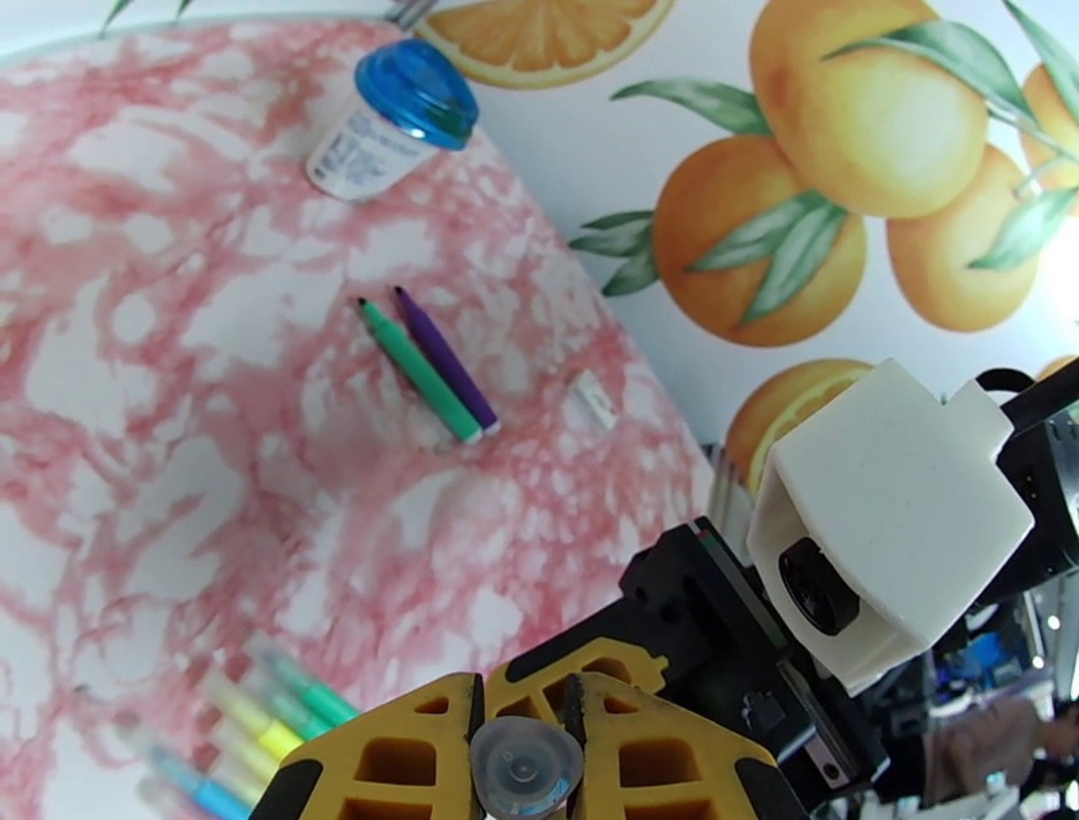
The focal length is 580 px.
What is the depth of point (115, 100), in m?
0.24
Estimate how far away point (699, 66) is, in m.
0.53
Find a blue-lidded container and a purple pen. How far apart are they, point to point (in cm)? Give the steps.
Blue-lidded container: at (413, 109), depth ~ 31.1 cm
Purple pen: at (421, 325), depth ~ 38.6 cm
Offset across the image ~ 12.7 cm
Depth offset = 38.6 - 31.1 = 7.5 cm
Straight-line distance = sqrt(offset across the image**2 + depth offset**2) = sqrt(12.7**2 + 7.5**2) = 14.7 cm
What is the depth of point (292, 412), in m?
0.29
